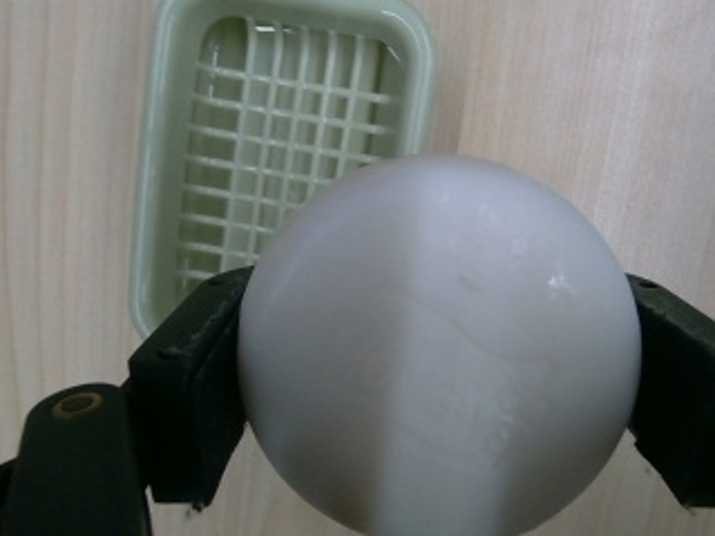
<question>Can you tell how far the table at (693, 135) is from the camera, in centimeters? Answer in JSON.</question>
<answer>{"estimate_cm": 15.9}</answer>
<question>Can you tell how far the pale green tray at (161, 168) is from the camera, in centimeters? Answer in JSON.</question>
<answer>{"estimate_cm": 15.5}</answer>
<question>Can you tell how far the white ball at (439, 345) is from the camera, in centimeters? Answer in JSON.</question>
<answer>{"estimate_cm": 6.7}</answer>
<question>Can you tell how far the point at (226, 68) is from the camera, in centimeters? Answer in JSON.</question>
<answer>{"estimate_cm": 16.2}</answer>
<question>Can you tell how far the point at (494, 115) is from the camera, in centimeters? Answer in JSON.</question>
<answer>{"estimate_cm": 16.6}</answer>
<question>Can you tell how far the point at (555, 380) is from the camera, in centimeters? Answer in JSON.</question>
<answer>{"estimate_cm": 6.8}</answer>
